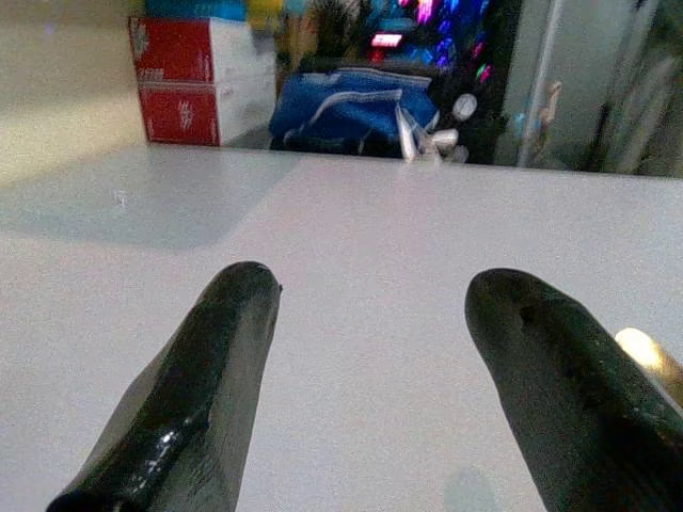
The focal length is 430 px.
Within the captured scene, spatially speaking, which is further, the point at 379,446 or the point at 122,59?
the point at 122,59

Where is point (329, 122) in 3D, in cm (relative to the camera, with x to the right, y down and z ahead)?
(-2.3, -23.7, 79.5)

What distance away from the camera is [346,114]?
0.768 meters

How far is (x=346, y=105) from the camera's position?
763 mm

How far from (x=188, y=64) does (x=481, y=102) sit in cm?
59.4

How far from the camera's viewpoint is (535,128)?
110.5cm

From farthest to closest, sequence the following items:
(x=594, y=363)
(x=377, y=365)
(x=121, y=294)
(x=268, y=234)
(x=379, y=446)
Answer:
(x=268, y=234)
(x=121, y=294)
(x=377, y=365)
(x=379, y=446)
(x=594, y=363)

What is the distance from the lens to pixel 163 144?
0.791m

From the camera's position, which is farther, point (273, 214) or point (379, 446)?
point (273, 214)

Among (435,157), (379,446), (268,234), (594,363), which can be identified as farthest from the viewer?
(435,157)

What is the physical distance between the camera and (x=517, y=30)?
1009mm

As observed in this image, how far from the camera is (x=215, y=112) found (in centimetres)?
77.8

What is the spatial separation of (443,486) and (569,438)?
13.7 centimetres

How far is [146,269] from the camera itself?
35.7 centimetres

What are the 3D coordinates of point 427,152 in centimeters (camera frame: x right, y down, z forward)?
(14.8, -17.1, 74.6)

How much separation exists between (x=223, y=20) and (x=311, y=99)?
20.1cm

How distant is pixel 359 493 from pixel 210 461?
0.142m

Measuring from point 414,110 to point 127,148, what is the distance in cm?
51.7

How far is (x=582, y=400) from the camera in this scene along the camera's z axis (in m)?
0.063

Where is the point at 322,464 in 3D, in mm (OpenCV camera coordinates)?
(-8, 95, 191)

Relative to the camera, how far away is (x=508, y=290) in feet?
0.281

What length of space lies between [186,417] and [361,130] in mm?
768

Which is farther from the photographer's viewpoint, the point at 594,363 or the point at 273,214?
the point at 273,214
